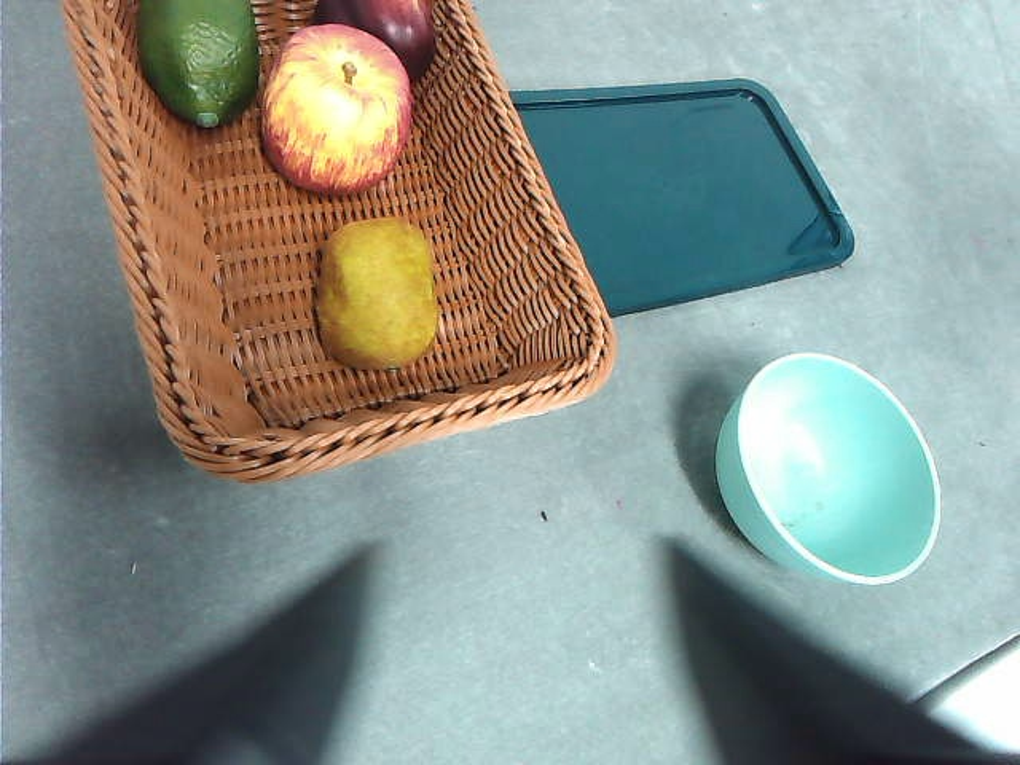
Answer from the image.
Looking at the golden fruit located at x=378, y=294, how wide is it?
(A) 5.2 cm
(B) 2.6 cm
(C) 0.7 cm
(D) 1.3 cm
(A) 5.2 cm
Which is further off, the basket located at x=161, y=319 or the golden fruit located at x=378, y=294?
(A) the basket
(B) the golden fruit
(B) the golden fruit
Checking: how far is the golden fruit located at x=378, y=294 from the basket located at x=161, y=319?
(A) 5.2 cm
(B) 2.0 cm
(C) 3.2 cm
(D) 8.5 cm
(D) 8.5 cm
